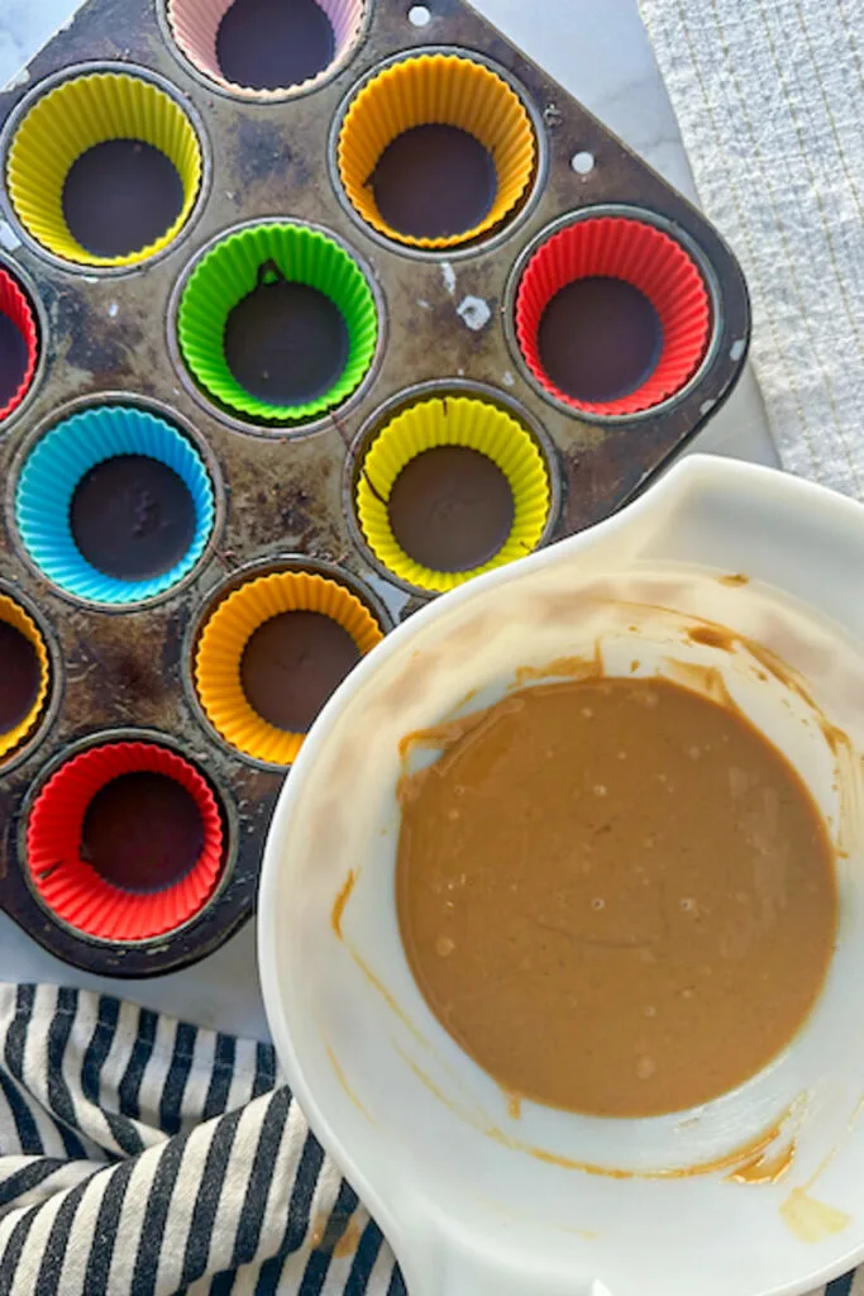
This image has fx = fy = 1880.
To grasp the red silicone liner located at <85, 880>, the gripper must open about 69 millimetres.
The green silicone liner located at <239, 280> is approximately 70 millimetres in width.
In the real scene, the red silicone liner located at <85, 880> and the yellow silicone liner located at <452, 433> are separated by 207 millimetres, point to point.
